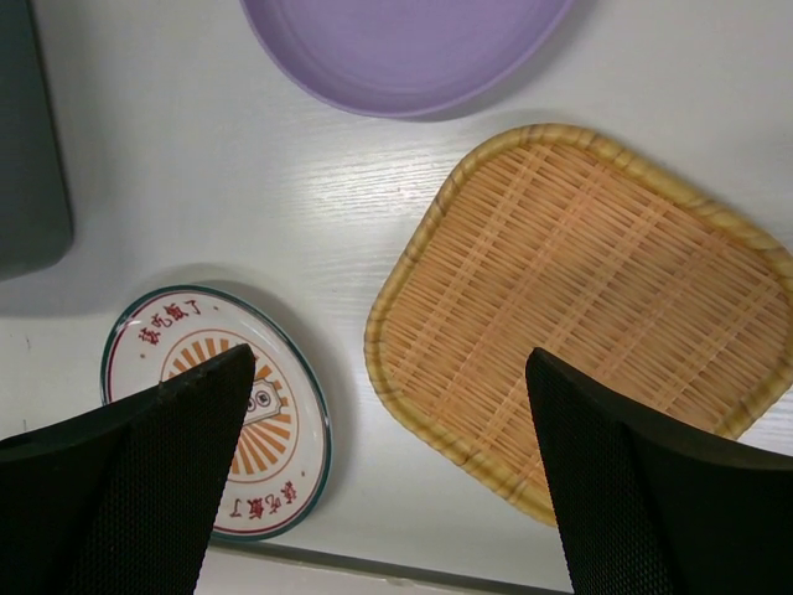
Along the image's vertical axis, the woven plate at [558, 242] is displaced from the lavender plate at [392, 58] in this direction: down.
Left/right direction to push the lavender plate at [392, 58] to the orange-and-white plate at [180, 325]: left.
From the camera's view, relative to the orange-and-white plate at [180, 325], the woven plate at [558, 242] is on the right.
